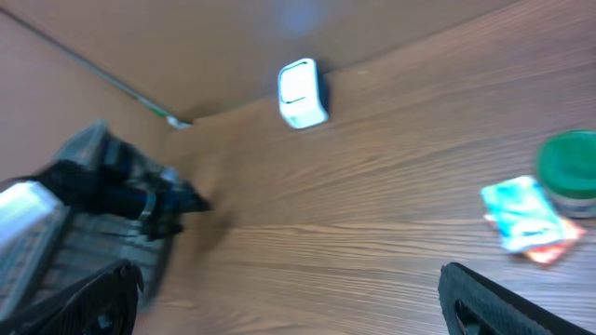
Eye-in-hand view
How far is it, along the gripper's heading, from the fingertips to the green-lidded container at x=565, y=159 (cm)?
Approx. 20.3 cm.
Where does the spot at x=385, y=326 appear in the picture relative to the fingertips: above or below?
Below.
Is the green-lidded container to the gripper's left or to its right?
Right!
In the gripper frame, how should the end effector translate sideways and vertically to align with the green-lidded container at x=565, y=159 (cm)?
26.7 cm right, 4.6 cm down.
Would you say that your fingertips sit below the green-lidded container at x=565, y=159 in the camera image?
Yes.
